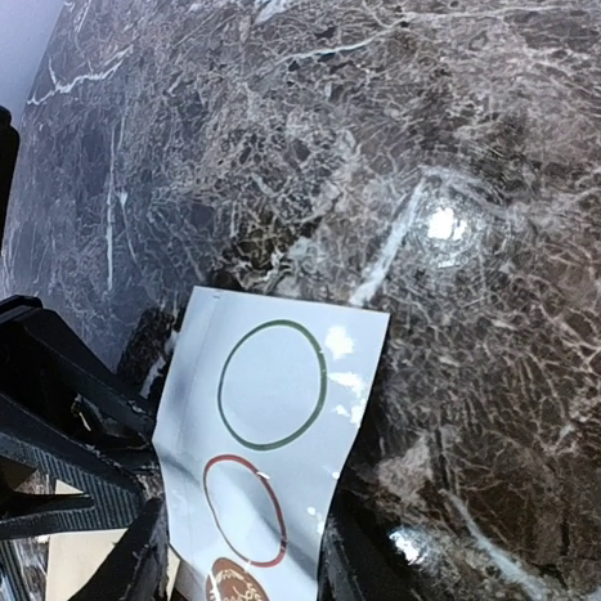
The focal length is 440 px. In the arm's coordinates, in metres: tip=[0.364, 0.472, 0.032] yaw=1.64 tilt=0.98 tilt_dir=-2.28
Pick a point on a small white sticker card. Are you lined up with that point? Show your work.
Small white sticker card: at (269, 382)
Spot straight below the gripper: (267, 509)
Gap right in the image ≈ -0.001 m
Gap up in the image ≈ 0.031 m
Image right, in the arm's axes = (cos(yaw), sin(yaw)) = (cos(1.64), sin(1.64)) = (-0.069, 0.998)
Image up, in the arm's axes = (-sin(yaw), cos(yaw)) = (-0.998, -0.069)
Move = gap right × image right + gap up × image up = -0.001 × (-0.069, 0.998) + 0.031 × (-0.998, -0.069) = (-0.031, -0.003) m
Target = tip + move = (0.364, 0.472) + (-0.031, -0.003) = (0.333, 0.469) m
Distance to move = √((-0.031)² + (-0.003)²) = 0.031 m
Lined up (within 0.02 m)? 0.031 ≥ 0.02, so no
